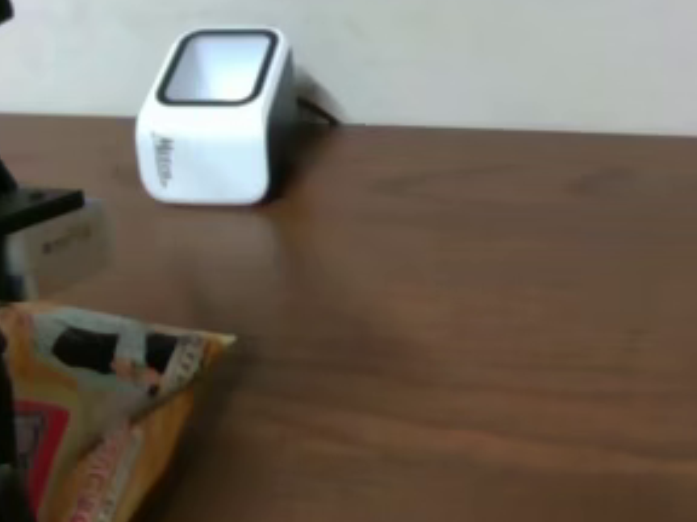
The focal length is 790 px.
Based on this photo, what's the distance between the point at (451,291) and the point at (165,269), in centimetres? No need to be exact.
17 centimetres.

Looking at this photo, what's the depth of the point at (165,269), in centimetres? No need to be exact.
47 centimetres.

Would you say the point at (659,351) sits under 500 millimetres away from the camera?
Yes.

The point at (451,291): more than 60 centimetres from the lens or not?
No.

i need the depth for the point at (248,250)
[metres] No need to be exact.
0.48 metres.

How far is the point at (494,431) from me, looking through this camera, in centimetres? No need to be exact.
33 centimetres.

